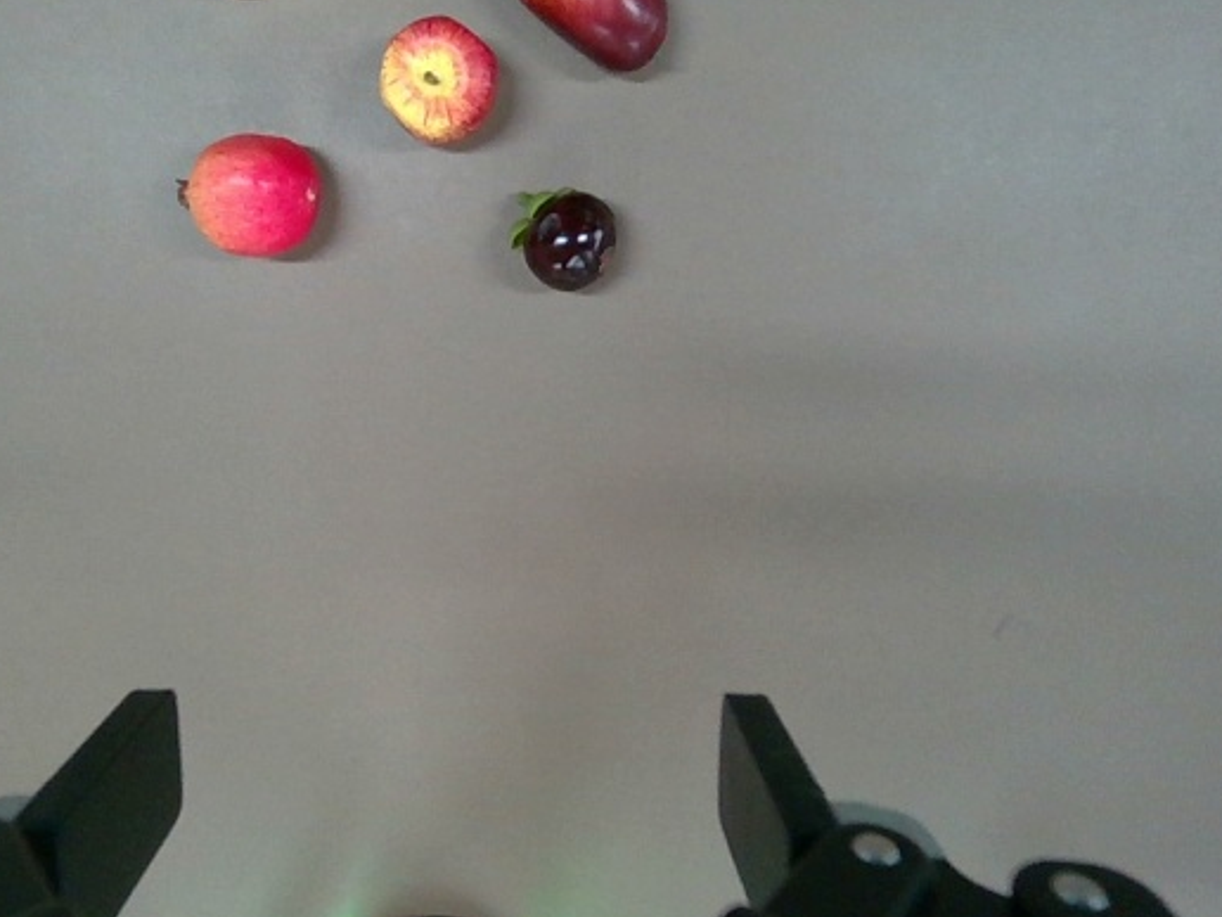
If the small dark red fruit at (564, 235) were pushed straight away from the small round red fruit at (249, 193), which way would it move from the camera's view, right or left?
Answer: Right
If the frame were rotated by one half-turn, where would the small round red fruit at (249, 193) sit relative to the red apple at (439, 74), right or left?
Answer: Right
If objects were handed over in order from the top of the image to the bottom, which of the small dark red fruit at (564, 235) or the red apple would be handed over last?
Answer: The small dark red fruit
